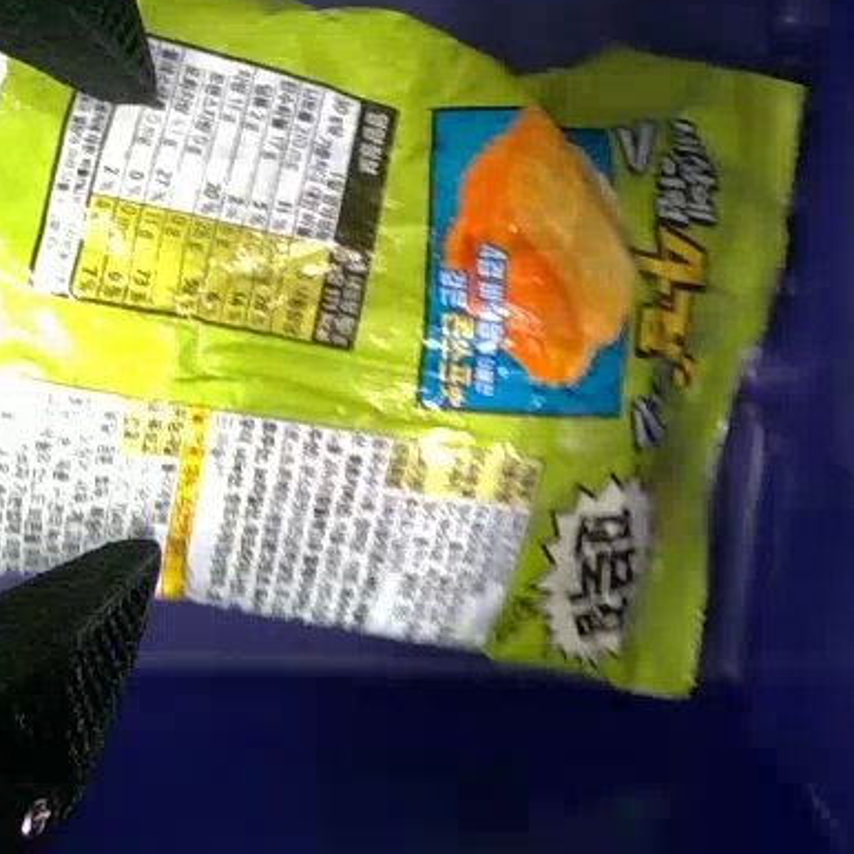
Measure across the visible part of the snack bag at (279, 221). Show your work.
Actual span ≈ 13.8 cm
Opposite edges: (246, 611), (298, 2)
Apparent span = √((298 - 246)² + (611 - 2)²) = 611 px
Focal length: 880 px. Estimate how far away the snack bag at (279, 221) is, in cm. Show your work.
Distance = focal length × actual span / apparent span = 880 × 13.8 / 611 = 19.9 cm
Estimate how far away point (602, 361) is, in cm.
20.5
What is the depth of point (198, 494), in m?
0.188
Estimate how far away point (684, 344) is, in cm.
21.8
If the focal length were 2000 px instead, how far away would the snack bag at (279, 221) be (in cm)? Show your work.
Distance = focal length × actual span / apparent span = 2000 × 13.8 / 611 = 45.2 cm
